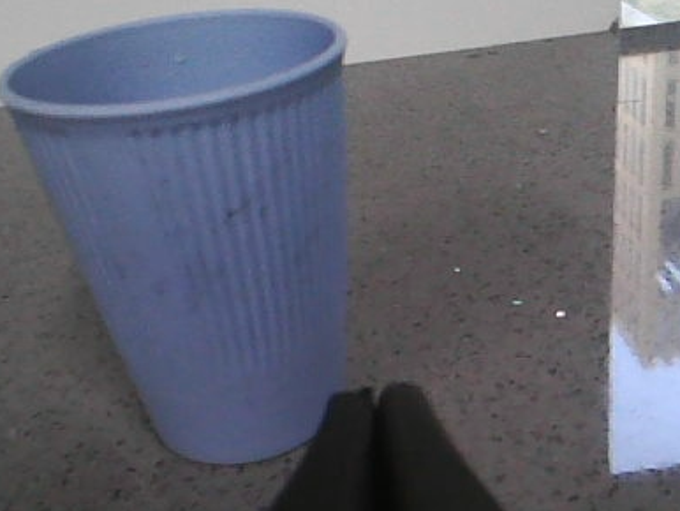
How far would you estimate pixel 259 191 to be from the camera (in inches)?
7.51

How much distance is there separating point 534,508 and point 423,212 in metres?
0.168

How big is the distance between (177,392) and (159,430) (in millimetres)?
26

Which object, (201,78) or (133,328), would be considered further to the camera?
(201,78)

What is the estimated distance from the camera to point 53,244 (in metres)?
0.373

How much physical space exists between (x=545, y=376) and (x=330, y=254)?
0.262ft

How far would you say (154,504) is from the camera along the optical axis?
227 millimetres

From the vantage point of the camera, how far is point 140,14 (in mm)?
542

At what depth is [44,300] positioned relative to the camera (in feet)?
1.081

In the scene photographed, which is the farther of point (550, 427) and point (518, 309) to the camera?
point (518, 309)

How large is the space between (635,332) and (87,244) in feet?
0.544

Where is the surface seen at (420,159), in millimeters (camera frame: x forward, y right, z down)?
(409, 38, -46)

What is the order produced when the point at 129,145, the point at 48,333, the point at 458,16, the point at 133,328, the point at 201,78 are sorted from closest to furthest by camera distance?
the point at 129,145
the point at 133,328
the point at 201,78
the point at 48,333
the point at 458,16

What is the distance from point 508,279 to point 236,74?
0.120 meters

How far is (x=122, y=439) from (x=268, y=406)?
0.171ft

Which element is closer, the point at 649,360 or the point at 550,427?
the point at 550,427

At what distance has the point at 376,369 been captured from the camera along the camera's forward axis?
0.872 feet

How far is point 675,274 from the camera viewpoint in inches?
11.59

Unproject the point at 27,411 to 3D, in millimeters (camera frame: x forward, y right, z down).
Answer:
(269, -94, 47)

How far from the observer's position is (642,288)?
0.948ft

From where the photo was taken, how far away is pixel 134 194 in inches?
7.29

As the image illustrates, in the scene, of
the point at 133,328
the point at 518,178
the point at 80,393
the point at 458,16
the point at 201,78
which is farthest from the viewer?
the point at 458,16

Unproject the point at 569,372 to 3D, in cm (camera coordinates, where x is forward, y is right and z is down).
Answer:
(25.3, 6.8, 3.4)
